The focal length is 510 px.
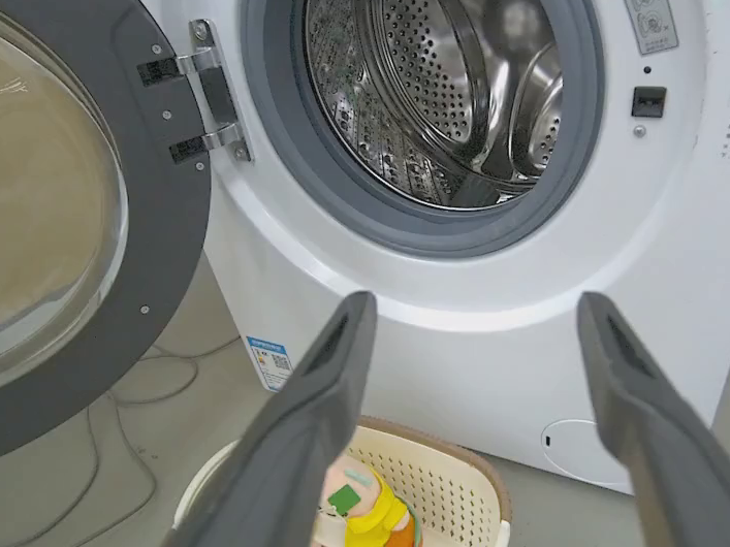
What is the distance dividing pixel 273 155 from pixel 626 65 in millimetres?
362

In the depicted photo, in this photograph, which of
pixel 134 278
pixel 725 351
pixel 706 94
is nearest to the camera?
pixel 706 94

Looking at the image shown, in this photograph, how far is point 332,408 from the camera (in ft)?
0.282

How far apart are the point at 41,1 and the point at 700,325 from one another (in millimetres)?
579

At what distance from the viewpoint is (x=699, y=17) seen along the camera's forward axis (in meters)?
0.284

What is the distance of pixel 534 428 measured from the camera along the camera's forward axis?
560 millimetres

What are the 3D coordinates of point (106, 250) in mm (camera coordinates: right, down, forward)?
(-232, -21, 515)

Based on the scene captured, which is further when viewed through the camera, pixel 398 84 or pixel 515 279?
pixel 398 84

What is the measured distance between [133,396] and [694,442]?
991 millimetres

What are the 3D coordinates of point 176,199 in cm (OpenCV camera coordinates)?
(-18.1, -7.3, 54.1)

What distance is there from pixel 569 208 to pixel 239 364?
695 mm

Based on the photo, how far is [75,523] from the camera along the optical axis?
74.2 centimetres

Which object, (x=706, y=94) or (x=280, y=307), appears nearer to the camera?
(x=706, y=94)

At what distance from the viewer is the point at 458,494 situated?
0.531 m

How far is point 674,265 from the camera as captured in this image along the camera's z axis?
36.7cm

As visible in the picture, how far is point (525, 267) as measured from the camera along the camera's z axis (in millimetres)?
466

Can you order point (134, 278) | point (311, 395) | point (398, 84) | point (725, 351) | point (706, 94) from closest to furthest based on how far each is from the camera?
point (311, 395), point (706, 94), point (725, 351), point (134, 278), point (398, 84)

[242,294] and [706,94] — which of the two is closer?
[706,94]

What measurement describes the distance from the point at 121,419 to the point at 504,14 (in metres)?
0.863

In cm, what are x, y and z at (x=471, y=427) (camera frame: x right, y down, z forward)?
(13.0, 19.1, 61.6)

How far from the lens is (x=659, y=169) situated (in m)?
0.352

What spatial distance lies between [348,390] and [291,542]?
2.6 centimetres

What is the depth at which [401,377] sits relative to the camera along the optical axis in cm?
62.8
